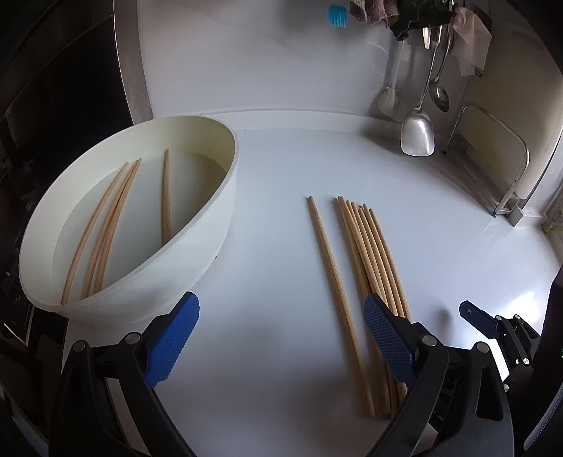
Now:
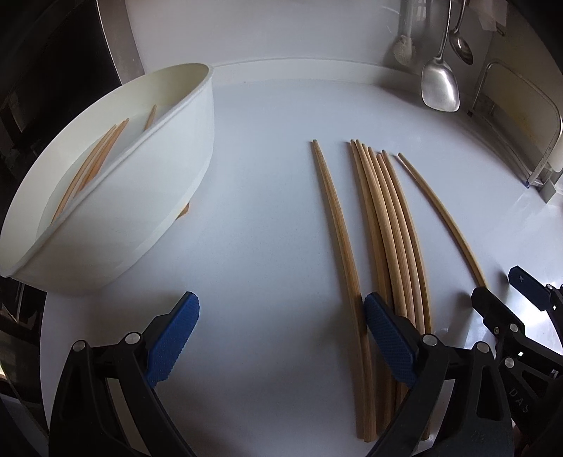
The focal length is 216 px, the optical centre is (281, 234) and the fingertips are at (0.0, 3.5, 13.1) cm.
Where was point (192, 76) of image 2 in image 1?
[207, 129]
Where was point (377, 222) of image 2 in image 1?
[364, 269]
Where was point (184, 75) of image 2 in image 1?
[198, 126]
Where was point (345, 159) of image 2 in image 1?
[334, 214]
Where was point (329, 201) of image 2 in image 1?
[324, 251]
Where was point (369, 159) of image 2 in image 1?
[352, 213]
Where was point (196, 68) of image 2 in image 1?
[211, 123]
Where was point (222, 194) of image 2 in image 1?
[239, 247]
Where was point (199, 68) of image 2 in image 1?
[215, 126]
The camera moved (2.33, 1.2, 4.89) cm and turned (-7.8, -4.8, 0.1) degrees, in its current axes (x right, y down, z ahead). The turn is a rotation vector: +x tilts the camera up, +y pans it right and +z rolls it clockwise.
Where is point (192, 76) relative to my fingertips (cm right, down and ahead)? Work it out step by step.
Same point in image 1: (207, 129)
Lens distortion: too large to triangulate
Depth ~ 17.3 cm
Right of the camera ~ -9.6 cm
Down from the camera ~ -17.1 cm
From the fingertips = (right, down, depth) - fingertips = (-9.6, -17.1, 17.3) - (0.0, 3.5, 13.1) = (-9.6, -20.6, 4.2) cm
Would the fingertips close on that exact spot? no
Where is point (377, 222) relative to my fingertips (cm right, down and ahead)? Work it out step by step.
Same point in image 1: (364, 269)
Lens distortion: too large to triangulate
Depth ~ 14.0 cm
Right of the camera ~ 6.7 cm
Down from the camera ~ -0.9 cm
From the fingertips = (right, down, depth) - fingertips = (6.7, -0.9, 14.0) - (0.0, 3.5, 13.1) = (6.7, -4.4, 0.9) cm
Would the fingertips close on that exact spot? no
